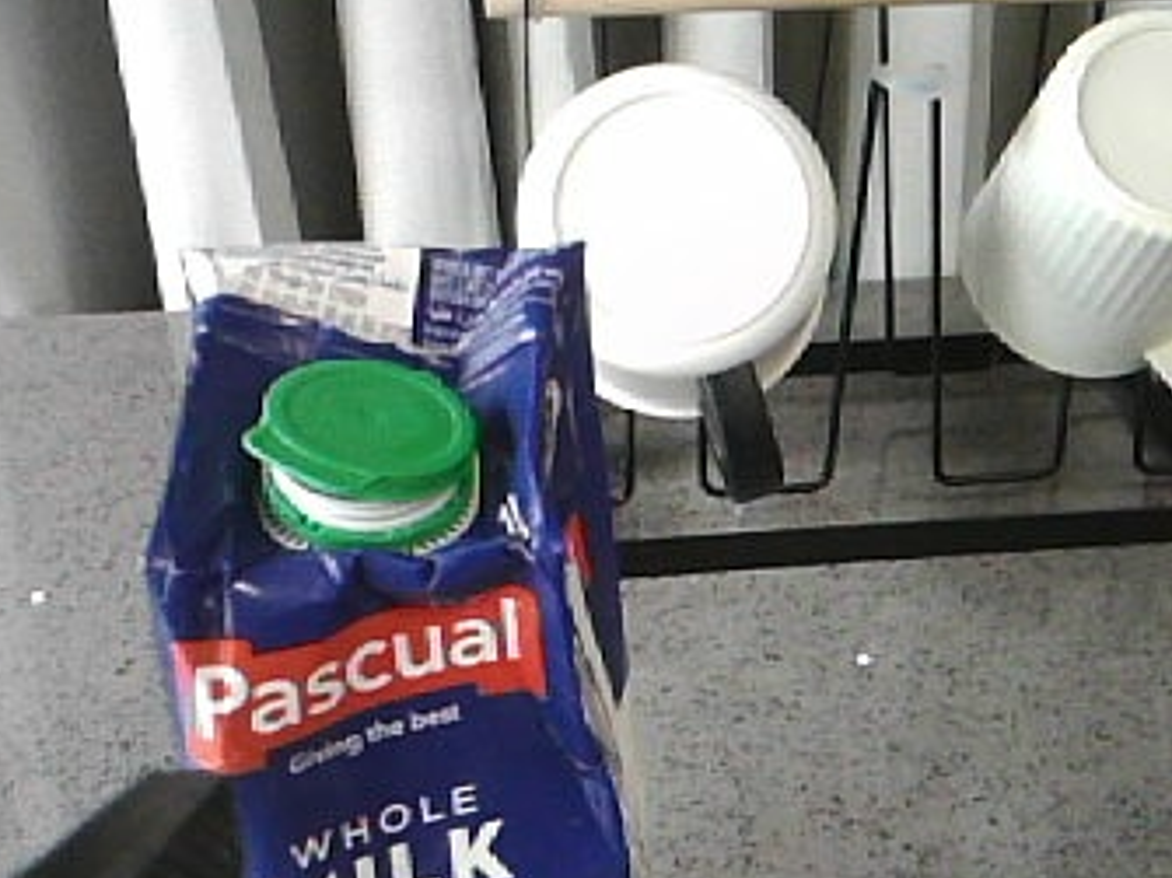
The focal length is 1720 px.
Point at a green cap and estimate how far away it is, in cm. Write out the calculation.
Location: (369, 445)
Opposite edges: (250, 454), (477, 454)
Size in pixels = 477 - 250 = 227 px
Actual size: about 3.1 cm
Depth = focal length * actual size / size in pixels = 1720 * 3.1 / 227 = 23.5 cm
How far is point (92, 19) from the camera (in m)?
0.681
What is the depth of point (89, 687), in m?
0.497
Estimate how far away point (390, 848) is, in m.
0.257
